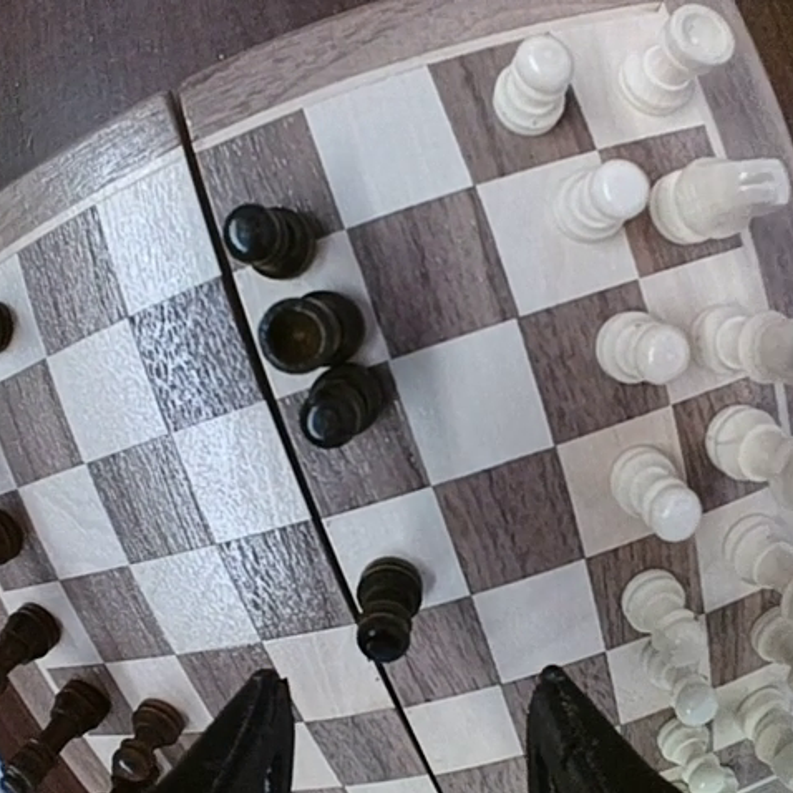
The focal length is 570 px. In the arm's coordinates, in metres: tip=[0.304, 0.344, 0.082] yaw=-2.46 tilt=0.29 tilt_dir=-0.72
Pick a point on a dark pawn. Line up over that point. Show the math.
Dark pawn: at (392, 584)
Spot straight below the gripper: (411, 648)
Error right in the picture ~ -0.005 m
Error up in the picture ~ 0.008 m
Picture right, in the arm's axes = (cos(yaw), sin(yaw)) = (cos(-2.46), sin(-2.46)) = (-0.777, -0.630)
Picture up, in the arm's axes = (-sin(yaw), cos(yaw)) = (0.630, -0.777)
Move = error right * picture right + error up * picture up = -0.005 * (-0.777, -0.630) + 0.008 * (0.630, -0.777) = (0.009, -0.003) m
New position = tip + move = (0.304, 0.344) + (0.009, -0.003) = (0.313, 0.341) m
Length of the move = sqrt(0.009**2 + (-0.003)**2) = 0.009 m
Lined up already (within 0.02 m)? 0.009 < 0.02, so yes
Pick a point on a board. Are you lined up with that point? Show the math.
Board: at (196, 538)
Spot straight below the gripper: (411, 648)
Error right in the picture ~ -0.056 m
Error up in the picture ~ 0.013 m
Picture right, in the arm's axes = (cos(yaw), sin(yaw)) = (cos(-2.46), sin(-2.46)) = (-0.777, -0.630)
Picture up, in the arm's axes = (-sin(yaw), cos(yaw)) = (0.630, -0.777)
Move = error right * picture right + error up * picture up = -0.056 * (-0.777, -0.630) + 0.013 * (0.630, -0.777) = (0.052, 0.025) m
New position = tip + move = (0.304, 0.344) + (0.052, 0.025) = (0.356, 0.369) m
Length of the move = sqrt(0.052**2 + 0.025**2) = 0.058 m
Lined up (within 0.02 m)? 0.058 >= 0.02, so no
